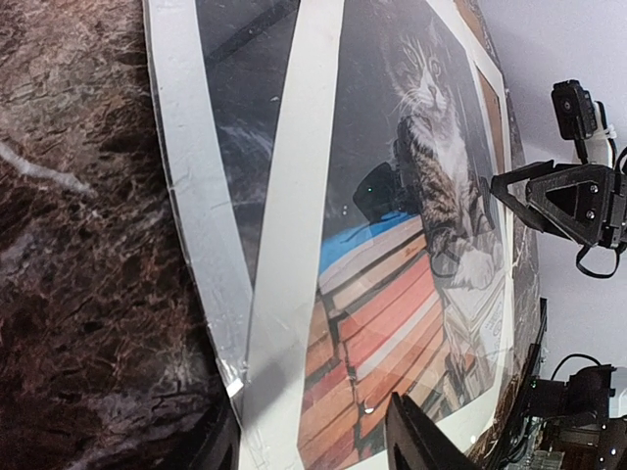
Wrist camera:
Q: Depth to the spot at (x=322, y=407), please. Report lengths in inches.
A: 4.6
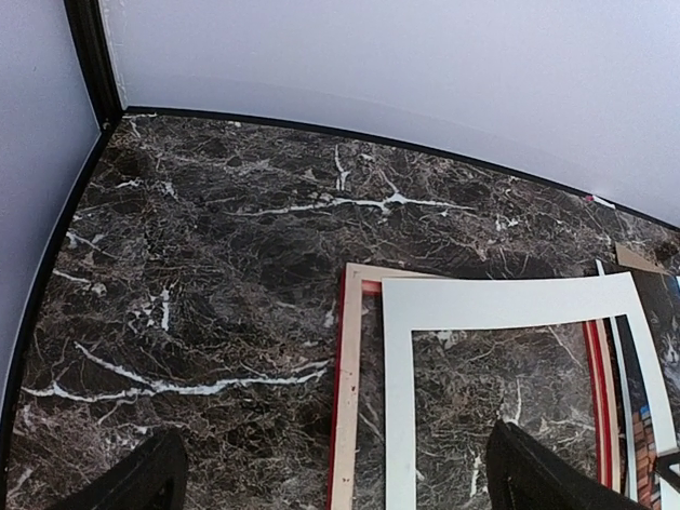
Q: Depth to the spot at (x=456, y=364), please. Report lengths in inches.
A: 13.2
